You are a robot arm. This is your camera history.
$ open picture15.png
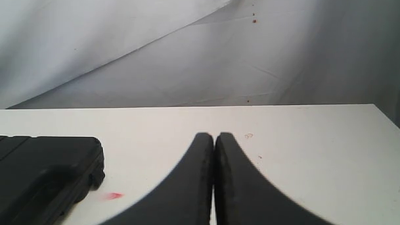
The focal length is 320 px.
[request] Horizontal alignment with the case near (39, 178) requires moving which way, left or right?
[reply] Left
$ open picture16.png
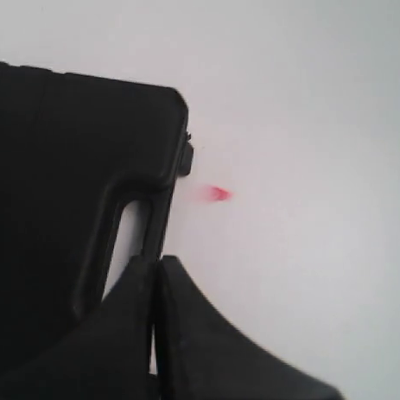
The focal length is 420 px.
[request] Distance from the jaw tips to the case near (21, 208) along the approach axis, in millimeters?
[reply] Roughly 184 mm
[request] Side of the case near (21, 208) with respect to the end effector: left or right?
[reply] Left
